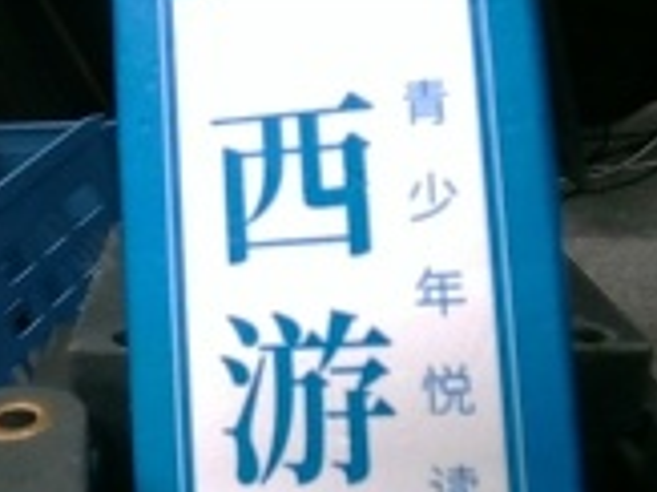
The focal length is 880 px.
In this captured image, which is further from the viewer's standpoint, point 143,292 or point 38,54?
point 38,54

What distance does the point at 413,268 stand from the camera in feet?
0.22

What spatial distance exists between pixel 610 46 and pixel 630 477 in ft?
6.61

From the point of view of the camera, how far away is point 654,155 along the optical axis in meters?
1.97

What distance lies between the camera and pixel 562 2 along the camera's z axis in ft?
6.26

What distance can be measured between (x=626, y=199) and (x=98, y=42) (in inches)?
44.73

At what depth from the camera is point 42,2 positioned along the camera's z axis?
161.5cm

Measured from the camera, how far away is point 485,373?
0.223 ft

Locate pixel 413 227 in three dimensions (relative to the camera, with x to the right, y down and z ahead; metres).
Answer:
(0.006, -0.001, 0.068)

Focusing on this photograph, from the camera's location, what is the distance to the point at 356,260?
0.07 meters

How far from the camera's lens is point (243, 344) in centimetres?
7.0

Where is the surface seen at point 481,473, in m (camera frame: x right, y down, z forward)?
(0.011, 0.017, 0.068)

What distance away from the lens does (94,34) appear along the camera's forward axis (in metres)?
1.75

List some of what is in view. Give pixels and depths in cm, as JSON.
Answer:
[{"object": "blue book", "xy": [320, 223], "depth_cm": 6.9}]

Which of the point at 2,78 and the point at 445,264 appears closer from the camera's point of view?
the point at 445,264

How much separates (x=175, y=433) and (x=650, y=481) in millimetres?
38

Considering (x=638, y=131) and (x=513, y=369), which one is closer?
(x=513, y=369)
